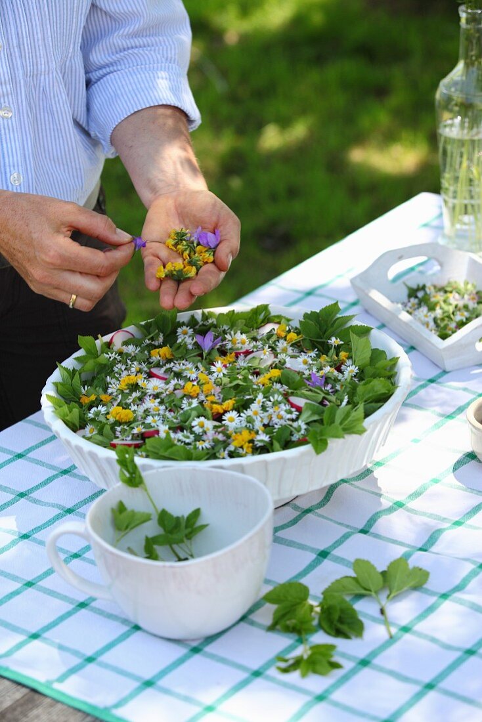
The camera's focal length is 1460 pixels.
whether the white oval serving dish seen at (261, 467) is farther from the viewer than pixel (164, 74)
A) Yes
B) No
B)
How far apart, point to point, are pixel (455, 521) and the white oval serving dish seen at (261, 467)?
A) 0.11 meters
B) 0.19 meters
B)
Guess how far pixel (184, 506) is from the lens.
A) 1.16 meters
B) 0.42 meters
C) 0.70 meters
A)
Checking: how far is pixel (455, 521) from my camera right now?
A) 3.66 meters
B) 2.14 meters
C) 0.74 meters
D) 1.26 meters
D)
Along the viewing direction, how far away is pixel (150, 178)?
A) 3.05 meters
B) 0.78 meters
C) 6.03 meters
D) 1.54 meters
D)
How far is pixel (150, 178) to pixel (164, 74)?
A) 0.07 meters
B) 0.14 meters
B)
